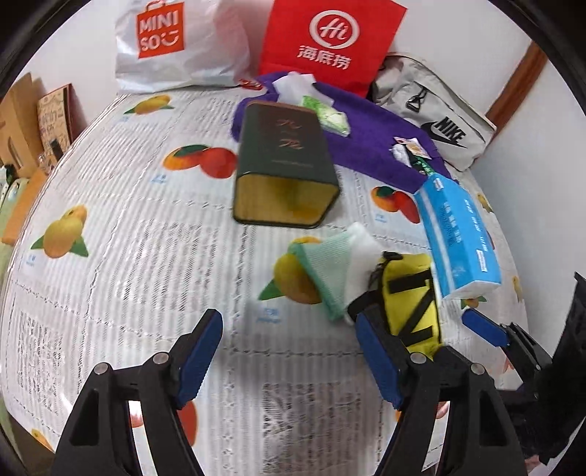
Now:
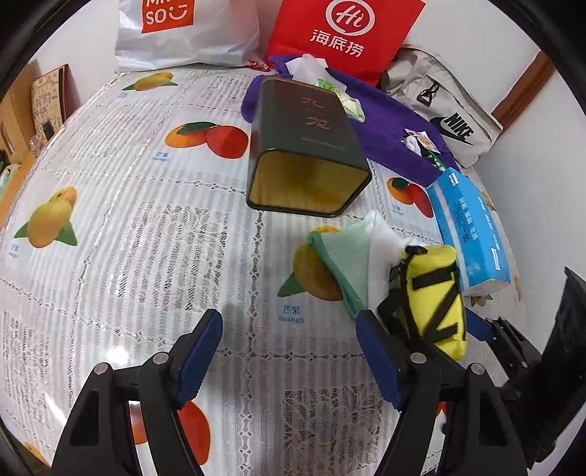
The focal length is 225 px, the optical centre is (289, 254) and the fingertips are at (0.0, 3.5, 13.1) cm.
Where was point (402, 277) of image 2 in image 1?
[379, 281]
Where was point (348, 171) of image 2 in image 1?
[321, 187]
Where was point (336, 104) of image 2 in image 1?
[314, 122]
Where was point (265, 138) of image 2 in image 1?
[242, 162]
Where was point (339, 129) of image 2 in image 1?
[312, 148]
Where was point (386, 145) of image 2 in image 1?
[371, 156]
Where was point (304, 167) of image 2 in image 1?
[281, 186]
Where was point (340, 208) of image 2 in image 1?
[318, 220]
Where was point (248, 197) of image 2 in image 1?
[234, 214]
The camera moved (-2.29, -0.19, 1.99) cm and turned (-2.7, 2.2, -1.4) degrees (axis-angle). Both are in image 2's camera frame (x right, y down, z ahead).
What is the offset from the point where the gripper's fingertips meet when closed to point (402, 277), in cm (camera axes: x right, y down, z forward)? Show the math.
Match in image 1: (379, 281)
Lens distortion: too large to triangulate
Depth by eye ≈ 14.9 cm
Right of the camera ≈ 8.2 cm
Down from the camera ≈ 1.7 cm
Offset = (right, down, depth) - fingertips = (8.2, 1.7, 14.9) - (0.0, 3.5, 13.1) = (8.2, -1.8, 1.8) cm
Would closing now pinch that exact spot? no
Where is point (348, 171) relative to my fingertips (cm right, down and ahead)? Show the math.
Match in image 1: (321, 187)
Lens distortion: too large to triangulate
Depth by eye ≈ 13.9 cm
Right of the camera ≈ 3.9 cm
Down from the camera ≈ -5.5 cm
Offset = (right, down, depth) - fingertips = (3.9, -5.5, 13.9) - (0.0, 3.5, 13.1) = (3.9, -9.0, 0.8) cm
Would closing now pinch that exact spot? no
